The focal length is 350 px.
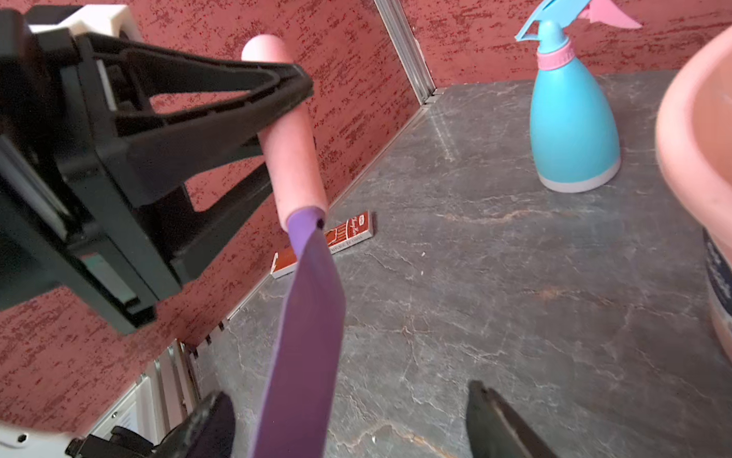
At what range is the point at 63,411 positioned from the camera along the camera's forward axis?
55.7 cm

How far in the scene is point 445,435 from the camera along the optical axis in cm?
31.8

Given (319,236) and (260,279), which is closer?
(319,236)

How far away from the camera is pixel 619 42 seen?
19.94 inches

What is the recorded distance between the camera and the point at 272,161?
4.89 inches

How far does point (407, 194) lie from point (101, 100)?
50.1 cm

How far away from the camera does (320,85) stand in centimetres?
68.0

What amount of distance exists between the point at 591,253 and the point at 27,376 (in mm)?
785

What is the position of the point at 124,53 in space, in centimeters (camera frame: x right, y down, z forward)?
(-8.5, -5.8, 11.5)

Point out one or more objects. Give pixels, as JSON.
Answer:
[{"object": "purple blade", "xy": [305, 338]}]

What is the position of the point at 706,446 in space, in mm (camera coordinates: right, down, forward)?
(216, 128, 242)

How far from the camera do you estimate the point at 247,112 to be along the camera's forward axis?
116mm

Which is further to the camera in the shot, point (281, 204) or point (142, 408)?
point (142, 408)

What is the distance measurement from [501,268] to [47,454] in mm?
450

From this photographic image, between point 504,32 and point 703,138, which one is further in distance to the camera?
point 504,32

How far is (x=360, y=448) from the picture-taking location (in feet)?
1.14

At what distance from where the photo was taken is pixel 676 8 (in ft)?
1.44

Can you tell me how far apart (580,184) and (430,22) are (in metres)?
0.47
